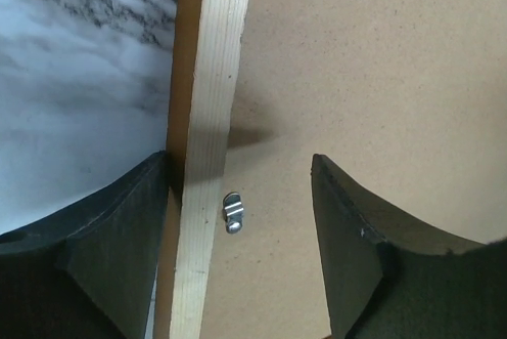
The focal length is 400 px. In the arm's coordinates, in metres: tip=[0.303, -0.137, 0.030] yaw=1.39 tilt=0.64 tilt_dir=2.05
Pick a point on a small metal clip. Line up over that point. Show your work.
Small metal clip: at (233, 209)
Spot straight below the gripper: (234, 156)
Error right in the image ≈ -0.001 m
Error up in the image ≈ -0.026 m
Image right, in the arm's axes = (cos(yaw), sin(yaw)) = (cos(1.39), sin(1.39)) = (0.180, 0.984)
Image up, in the arm's axes = (-sin(yaw), cos(yaw)) = (-0.984, 0.180)
Move = error right × image right + error up × image up = -0.001 × (0.180, 0.984) + (-0.026) × (-0.984, 0.180) = (0.025, -0.006) m
Target = tip + move = (0.303, -0.137) + (0.025, -0.006) = (0.328, -0.143) m
Distance to move = √(0.025² + (-0.006)²) = 0.026 m
Lined up before moving (within 0.02 m)? 0.026 ≥ 0.02, so no
